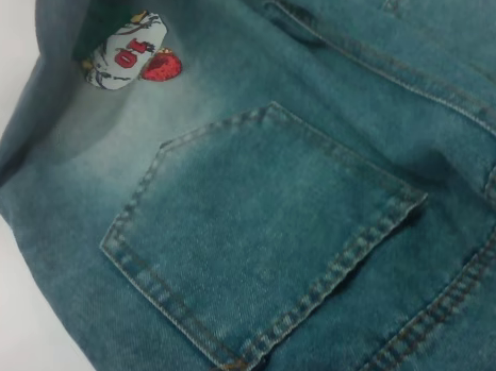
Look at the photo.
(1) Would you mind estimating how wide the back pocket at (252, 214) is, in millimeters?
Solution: approximately 117 millimeters
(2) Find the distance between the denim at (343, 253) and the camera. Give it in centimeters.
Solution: approximately 28.2 centimeters
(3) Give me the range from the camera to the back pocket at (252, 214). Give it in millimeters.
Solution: approximately 309 millimeters
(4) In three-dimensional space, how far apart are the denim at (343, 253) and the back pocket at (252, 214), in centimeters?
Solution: approximately 5.3 centimeters
